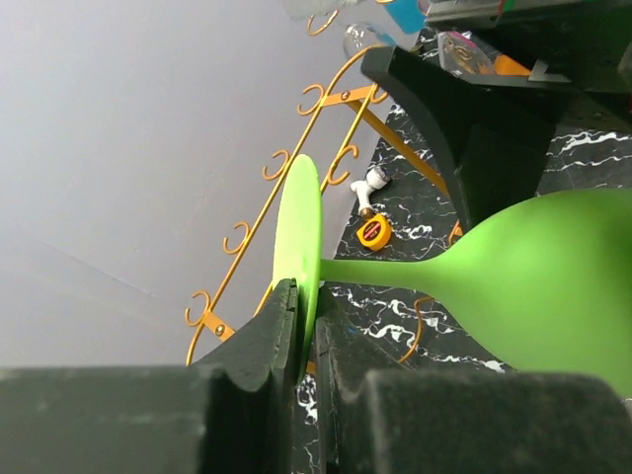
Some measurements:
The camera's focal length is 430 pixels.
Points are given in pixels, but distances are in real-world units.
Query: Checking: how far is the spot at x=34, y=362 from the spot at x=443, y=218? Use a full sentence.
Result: As the crow flies, the spot at x=34, y=362 to the spot at x=443, y=218 is 23.7 inches.
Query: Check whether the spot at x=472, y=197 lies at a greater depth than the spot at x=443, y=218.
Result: no
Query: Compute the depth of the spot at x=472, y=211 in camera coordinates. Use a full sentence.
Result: The distance between the lens and the spot at x=472, y=211 is 7.4 inches.
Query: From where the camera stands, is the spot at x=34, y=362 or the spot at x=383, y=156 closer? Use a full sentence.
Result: Comparing how far the spot at x=34, y=362 and the spot at x=383, y=156 are from the camera, the nearer is the spot at x=34, y=362.
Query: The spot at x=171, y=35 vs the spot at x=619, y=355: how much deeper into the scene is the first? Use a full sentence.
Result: From the viewpoint, the spot at x=171, y=35 is farther than the spot at x=619, y=355 by approximately 19.3 inches.
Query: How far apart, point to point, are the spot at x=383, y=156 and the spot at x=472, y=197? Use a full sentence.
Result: Between the spot at x=383, y=156 and the spot at x=472, y=197, the distance is 27.0 inches.
